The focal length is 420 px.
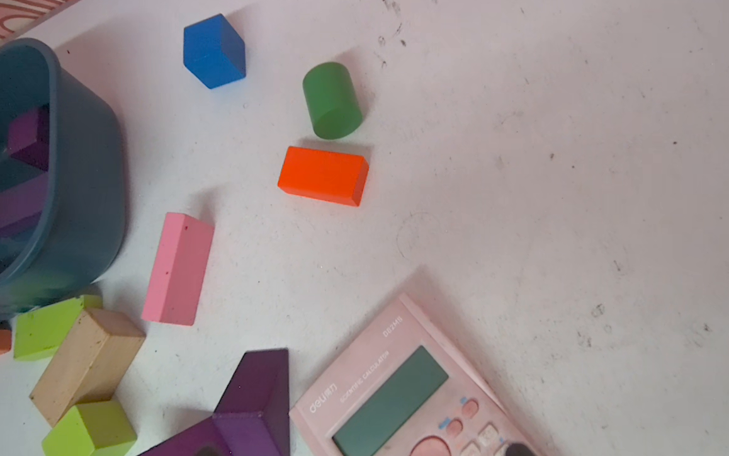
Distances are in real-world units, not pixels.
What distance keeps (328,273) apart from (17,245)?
0.268 meters

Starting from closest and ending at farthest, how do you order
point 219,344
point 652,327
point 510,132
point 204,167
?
point 652,327, point 510,132, point 219,344, point 204,167

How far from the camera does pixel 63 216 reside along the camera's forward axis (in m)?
0.247

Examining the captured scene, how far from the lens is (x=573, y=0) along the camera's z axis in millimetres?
243

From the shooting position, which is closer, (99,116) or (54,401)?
(54,401)

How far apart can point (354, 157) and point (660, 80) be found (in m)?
0.163

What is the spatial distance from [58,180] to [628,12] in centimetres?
33.1

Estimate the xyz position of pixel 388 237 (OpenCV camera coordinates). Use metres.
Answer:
(0.013, 0.005, 0.241)

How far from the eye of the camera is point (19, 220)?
1.031 ft

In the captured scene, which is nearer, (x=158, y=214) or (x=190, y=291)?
(x=190, y=291)

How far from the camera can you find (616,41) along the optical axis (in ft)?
0.754

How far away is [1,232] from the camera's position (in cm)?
32.2

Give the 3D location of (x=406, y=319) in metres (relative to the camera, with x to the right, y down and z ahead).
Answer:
(0.020, 0.042, 0.209)

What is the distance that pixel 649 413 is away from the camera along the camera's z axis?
0.185 m

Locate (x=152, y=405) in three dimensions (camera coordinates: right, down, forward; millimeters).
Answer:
(-132, 103, 261)

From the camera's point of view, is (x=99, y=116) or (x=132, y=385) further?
(x=99, y=116)

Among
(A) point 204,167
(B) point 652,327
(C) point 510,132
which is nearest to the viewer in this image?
(B) point 652,327

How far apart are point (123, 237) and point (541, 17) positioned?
1.002 feet

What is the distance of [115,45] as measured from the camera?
0.359m

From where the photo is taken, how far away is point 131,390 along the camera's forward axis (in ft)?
0.880

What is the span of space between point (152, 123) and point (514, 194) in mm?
266

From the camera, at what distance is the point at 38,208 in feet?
1.021

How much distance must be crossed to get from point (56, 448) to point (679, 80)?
0.385 meters
